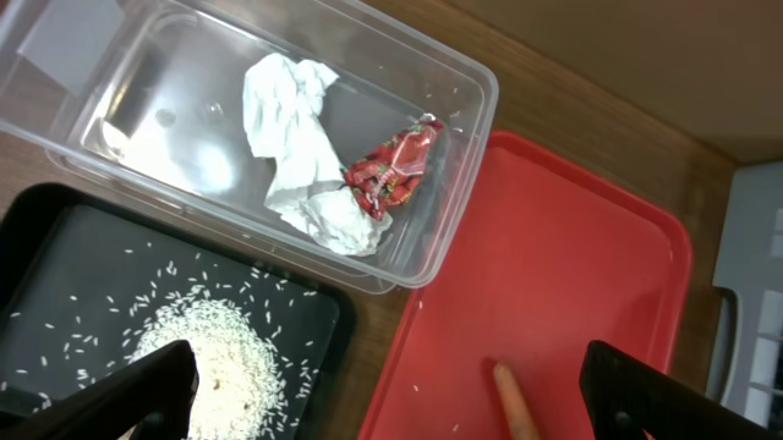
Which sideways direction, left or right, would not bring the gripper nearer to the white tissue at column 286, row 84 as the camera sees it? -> Right.
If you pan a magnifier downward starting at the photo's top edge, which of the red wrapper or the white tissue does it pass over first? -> The white tissue.
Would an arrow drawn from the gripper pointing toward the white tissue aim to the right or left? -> Left.
